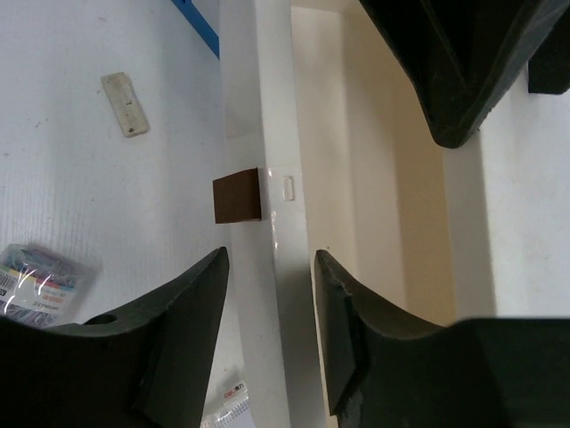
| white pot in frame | No. |
| the spot at (260, 32) z-depth (cm) | 12 |
